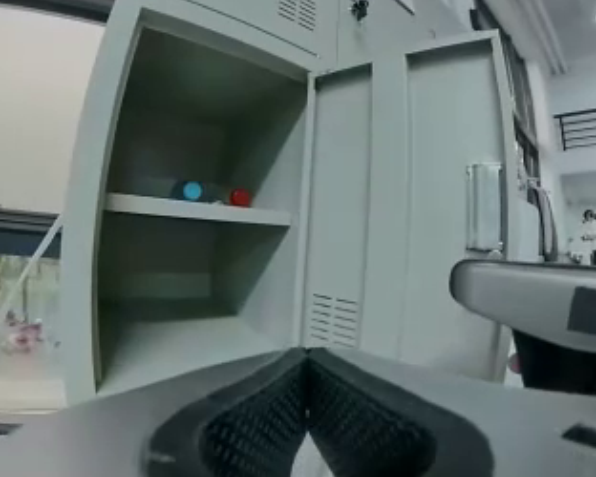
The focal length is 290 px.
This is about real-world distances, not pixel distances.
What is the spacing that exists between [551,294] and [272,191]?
17.27 inches

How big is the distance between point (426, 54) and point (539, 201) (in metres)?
2.477

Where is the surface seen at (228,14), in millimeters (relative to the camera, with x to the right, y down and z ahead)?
(-90, -281, 296)

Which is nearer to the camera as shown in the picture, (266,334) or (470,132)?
(470,132)

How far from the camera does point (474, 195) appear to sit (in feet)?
0.849

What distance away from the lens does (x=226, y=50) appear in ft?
1.053

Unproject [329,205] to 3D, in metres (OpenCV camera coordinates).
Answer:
(0.042, -0.044, 0.376)

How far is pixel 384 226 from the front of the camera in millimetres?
319

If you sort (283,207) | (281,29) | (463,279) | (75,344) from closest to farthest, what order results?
(463,279) < (75,344) < (281,29) < (283,207)

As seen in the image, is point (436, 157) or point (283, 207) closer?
point (436, 157)

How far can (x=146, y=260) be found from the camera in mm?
635

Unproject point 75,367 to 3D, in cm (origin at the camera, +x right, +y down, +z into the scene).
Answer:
(-21.5, 13.0, 23.2)

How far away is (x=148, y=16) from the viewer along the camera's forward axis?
250 mm

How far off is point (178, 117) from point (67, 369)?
0.596m

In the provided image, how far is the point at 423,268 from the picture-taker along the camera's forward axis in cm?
29.5

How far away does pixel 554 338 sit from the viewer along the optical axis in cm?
9.5

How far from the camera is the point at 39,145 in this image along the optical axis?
0.725m

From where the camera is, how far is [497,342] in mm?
238

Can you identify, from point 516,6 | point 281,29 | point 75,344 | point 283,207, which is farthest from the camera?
point 516,6

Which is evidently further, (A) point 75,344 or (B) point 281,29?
(B) point 281,29

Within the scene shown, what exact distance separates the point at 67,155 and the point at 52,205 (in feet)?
0.554

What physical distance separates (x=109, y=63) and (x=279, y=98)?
0.306 meters

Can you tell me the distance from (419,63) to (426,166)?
0.131 m
